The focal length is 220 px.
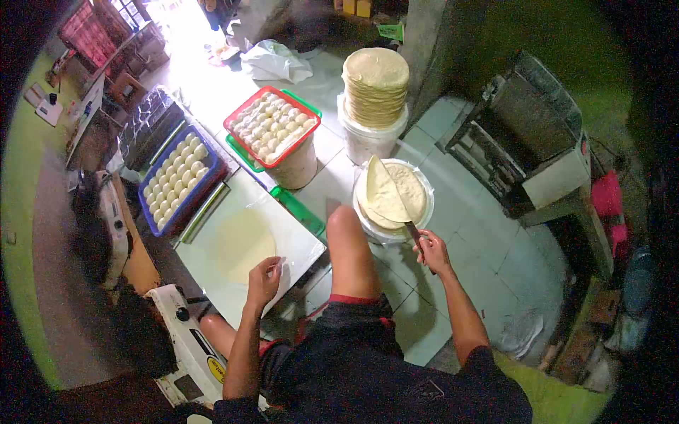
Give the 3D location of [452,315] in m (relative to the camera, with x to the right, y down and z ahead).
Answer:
(0.270, 0.235, 0.399)

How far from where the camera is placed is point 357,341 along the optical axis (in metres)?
0.486

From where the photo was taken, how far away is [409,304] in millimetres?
971

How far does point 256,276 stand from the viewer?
0.449 meters

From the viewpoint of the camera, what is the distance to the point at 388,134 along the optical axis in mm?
832

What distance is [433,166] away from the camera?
3.623 feet

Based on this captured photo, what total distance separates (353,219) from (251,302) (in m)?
0.332

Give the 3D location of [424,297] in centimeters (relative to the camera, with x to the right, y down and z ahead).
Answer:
(46.3, 43.2, 97.9)

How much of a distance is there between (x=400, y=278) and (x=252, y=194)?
0.782 metres

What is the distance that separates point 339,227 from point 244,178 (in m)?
0.341

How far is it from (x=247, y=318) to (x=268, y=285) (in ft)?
0.302

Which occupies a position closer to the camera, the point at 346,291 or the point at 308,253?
the point at 346,291

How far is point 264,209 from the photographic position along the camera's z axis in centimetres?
61.7

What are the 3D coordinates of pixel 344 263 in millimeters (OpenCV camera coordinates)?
(28, 132, 544)

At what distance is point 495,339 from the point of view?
0.793 meters

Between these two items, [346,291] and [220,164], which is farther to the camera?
[220,164]

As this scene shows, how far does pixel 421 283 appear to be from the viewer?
997 mm

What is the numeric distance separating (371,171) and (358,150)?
397 millimetres

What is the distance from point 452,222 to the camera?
1.003m

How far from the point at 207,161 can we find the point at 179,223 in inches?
8.64
